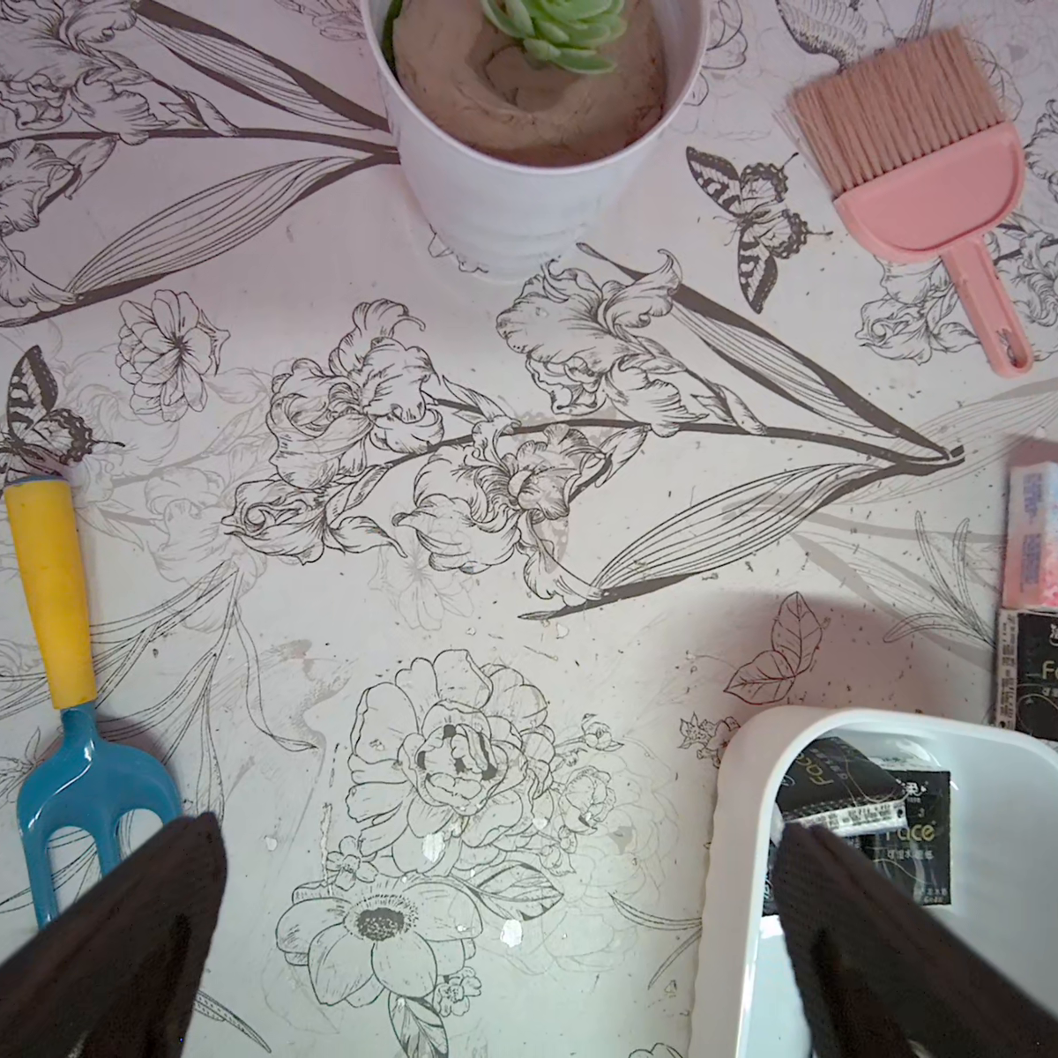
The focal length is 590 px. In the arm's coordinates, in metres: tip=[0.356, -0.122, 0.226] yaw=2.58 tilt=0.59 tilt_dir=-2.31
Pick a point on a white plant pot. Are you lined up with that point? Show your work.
White plant pot: at (509, 214)
Going straight down, the gripper lands at: (460, 673)
Error right in the picture ≈ 0.017 m
Error up in the picture ≈ 0.184 m
Picture right, in the arm's axes = (cos(yaw), sin(yaw)) = (cos(2.58), sin(2.58)) = (-0.846, 0.533)
Picture up, in the arm's axes = (-sin(yaw), cos(yaw)) = (-0.533, -0.846)
Move = error right · picture right + error up · picture up = 0.017 · (-0.846, 0.533) + 0.184 · (-0.533, -0.846) = (-0.112, -0.147) m
Target = tip + move = (0.356, -0.122) + (-0.112, -0.147) = (0.244, -0.269) m
Distance to move = √((-0.112)² + (-0.147)²) = 0.185 m
Lined up (within 0.02 m)? 0.185 ≥ 0.02, so no
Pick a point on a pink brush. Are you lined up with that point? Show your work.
Pink brush: at (909, 130)
Going straight down, the gripper lands at: (460, 673)
Error right in the picture ≈ 0.265 m
Error up in the picture ≈ 0.294 m
Picture right, in the arm's axes = (cos(yaw), sin(yaw)) = (cos(2.58), sin(2.58)) = (-0.846, 0.533)
Picture up, in the arm's axes = (-sin(yaw), cos(yaw)) = (-0.533, -0.846)
Move = error right · picture right + error up · picture up = 0.265 · (-0.846, 0.533) + 0.294 · (-0.533, -0.846) = (-0.381, -0.107) m
Target = tip + move = (0.356, -0.122) + (-0.381, -0.107) = (-0.025, -0.229) m
Distance to move = √((-0.381)² + (-0.107)²) = 0.396 m
Lined up (within 0.02 m)? 0.396 ≥ 0.02, so no
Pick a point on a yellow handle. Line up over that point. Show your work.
Yellow handle: at (39, 501)
Going straight down, the gripper lands at: (460, 673)
Error right in the picture ≈ -0.197 m
Error up in the picture ≈ 0.080 m
Picture right, in the arm's axes = (cos(yaw), sin(yaw)) = (cos(2.58), sin(2.58)) = (-0.846, 0.533)
Picture up, in the arm's axes = (-sin(yaw), cos(yaw)) = (-0.533, -0.846)
Move = error right · picture right + error up · picture up = -0.197 · (-0.846, 0.533) + 0.080 · (-0.533, -0.846) = (0.124, -0.173) m
Target = tip + move = (0.356, -0.122) + (0.124, -0.173) = (0.480, -0.295) m
Distance to move = √(0.124² + (-0.173)²) = 0.213 m
Lined up before moving (within 0.02 m)? 0.213 ≥ 0.02, so no
